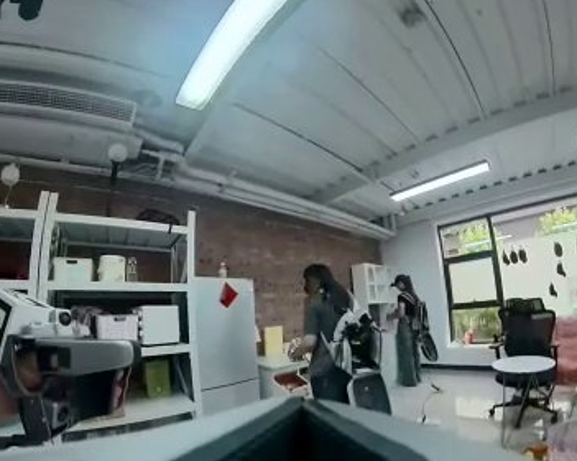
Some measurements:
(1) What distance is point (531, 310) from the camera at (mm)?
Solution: 1765 millimeters
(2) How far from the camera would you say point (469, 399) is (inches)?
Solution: 79.7 inches
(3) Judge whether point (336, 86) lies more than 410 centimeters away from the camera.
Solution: no
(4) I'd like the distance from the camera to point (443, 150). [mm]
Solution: 2337 millimeters
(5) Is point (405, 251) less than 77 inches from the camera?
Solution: no
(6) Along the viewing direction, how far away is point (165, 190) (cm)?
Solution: 248.5 centimeters
